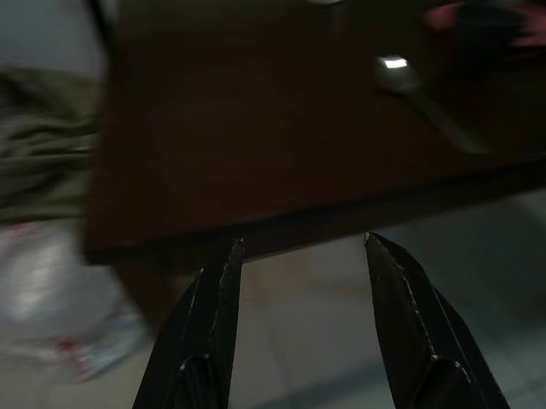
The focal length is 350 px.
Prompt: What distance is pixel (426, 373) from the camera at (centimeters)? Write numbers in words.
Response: seven centimetres

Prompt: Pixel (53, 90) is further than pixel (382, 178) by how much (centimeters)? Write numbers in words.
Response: sixty centimetres

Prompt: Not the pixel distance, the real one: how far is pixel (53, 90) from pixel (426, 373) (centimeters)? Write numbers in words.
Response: one hundred seven centimetres

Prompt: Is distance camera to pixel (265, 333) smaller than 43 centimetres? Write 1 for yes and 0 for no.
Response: 0

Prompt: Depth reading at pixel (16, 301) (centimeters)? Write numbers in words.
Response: sixty-eight centimetres

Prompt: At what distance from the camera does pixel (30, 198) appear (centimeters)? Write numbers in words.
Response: seventy-nine centimetres

